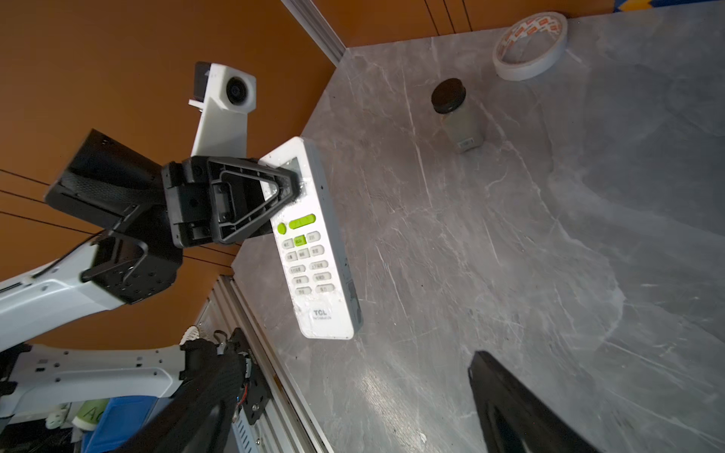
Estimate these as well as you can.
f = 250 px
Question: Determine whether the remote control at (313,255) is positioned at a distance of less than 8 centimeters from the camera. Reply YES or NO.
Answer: NO

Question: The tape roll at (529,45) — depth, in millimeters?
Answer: Roughly 402 millimeters.

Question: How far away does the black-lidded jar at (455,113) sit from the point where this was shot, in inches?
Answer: The camera is 13.4 inches from the black-lidded jar at (455,113).

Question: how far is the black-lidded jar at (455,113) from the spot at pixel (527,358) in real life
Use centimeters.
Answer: Looks like 28.8 centimeters.

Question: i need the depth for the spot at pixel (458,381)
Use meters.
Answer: The depth is 0.314 meters.

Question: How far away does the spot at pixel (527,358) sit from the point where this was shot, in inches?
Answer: About 11.1 inches from the camera.

